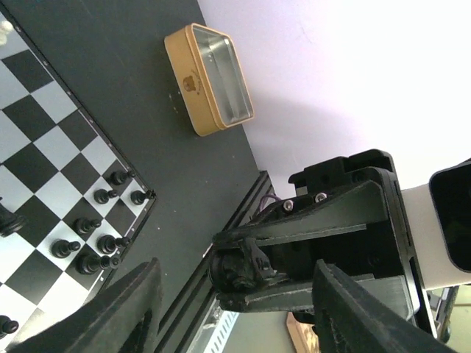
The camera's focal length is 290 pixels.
* **fingertip plane to the board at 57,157 (mm):** 171
* **the board left or right of hand:** left
* **remaining gripper advance to the small black pawn at 101,195 (mm):** 179
* **the small black pawn at 101,195 left/right of gripper:** left
